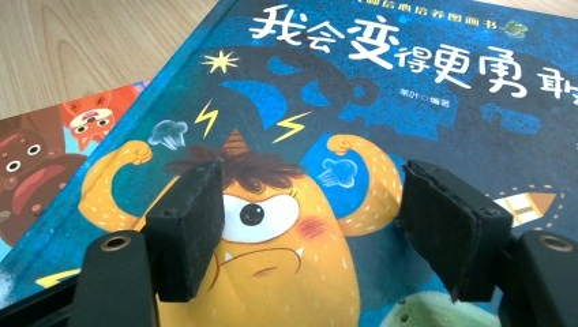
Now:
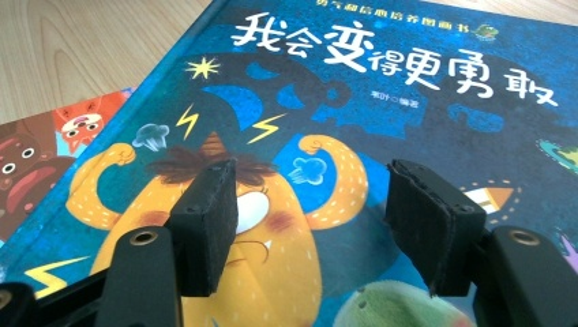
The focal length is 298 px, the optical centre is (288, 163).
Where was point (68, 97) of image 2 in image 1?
[74, 90]
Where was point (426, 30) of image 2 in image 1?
[452, 26]
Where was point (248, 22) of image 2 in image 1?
[266, 14]
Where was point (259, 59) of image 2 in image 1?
[280, 53]
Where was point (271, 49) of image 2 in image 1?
[292, 43]
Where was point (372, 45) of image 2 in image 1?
[398, 41]
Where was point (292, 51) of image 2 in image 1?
[314, 45]
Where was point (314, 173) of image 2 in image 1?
[345, 176]
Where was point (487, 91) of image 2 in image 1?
[520, 91]
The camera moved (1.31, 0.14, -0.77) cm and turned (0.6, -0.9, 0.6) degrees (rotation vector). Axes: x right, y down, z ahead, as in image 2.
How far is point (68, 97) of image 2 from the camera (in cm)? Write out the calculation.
Match in image 1: (74, 90)
Lens distortion: small
With the camera's turn undone = (74, 90) rotated by (-0.6, 0.9, -0.6) degrees = (81, 96)
Disparity in x = 81 - 68 = 13 px
Pixels from centre = 81 - 288 = -207 px
Depth = (focal length * move right - pixels from centre * move ahead) / disparity = (298 * 1.31 - (-207) * (-0.77)) / 13 = (390.38 - 159.39) / 13 = 230.99 / 13 = 17.8 cm
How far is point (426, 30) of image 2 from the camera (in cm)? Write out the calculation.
Match in image 1: (452, 26)
Lens distortion: small
With the camera's turn undone = (452, 26) rotated by (-0.6, 0.9, -0.6) degrees = (456, 27)
Disparity in x = 456 - 426 = 30 px
Pixels from centre = 456 - 288 = 168 px
Depth = (focal length * move right - pixels from centre * move ahead) / disparity = (298 * 1.31 - 168 * (-0.77)) / 30 = (390.38 - (-129.36)) / 30 = 519.74 / 30 = 17.3 cm
